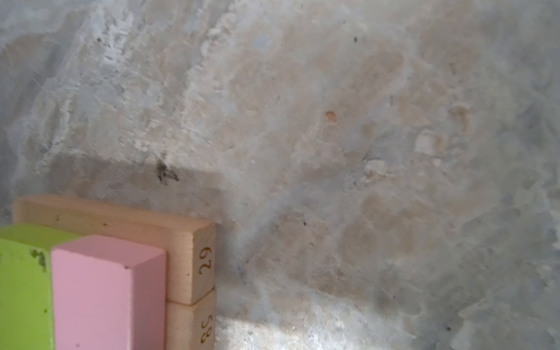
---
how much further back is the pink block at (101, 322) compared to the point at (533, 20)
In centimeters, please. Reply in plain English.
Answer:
I'd say 2.1 centimetres.
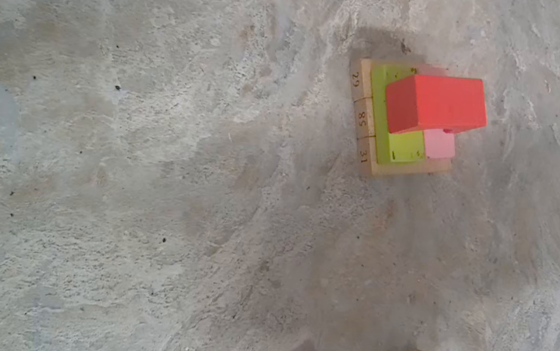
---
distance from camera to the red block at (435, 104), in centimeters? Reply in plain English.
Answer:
Somewhere near 28.7 centimetres.
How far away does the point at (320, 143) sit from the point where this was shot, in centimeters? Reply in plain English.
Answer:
Its depth is about 31.4 centimetres.
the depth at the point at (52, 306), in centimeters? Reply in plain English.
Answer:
About 24.3 centimetres.
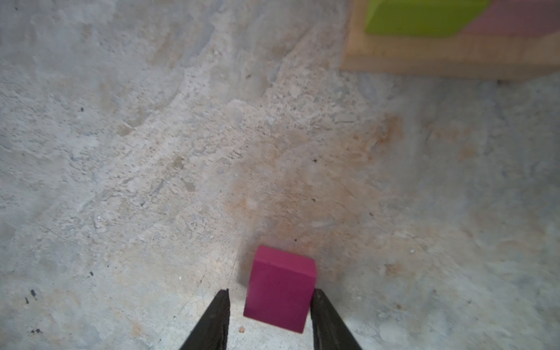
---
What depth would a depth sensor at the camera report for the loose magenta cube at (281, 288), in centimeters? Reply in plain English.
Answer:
8.9 centimetres.
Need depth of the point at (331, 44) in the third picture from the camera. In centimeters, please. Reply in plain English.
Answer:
Estimated at 9.3 centimetres.
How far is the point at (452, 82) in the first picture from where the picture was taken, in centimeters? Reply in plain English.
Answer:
It's roughly 8.4 centimetres from the lens.
